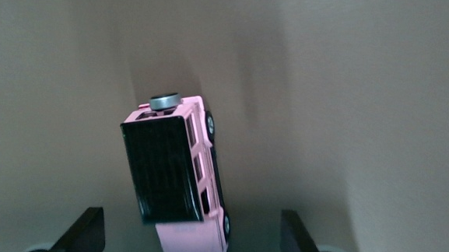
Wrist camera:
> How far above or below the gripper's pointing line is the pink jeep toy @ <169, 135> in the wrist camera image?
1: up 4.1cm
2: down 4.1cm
1
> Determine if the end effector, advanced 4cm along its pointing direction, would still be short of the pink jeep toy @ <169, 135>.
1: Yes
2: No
2
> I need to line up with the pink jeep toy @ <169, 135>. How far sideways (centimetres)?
Left 1.5cm.
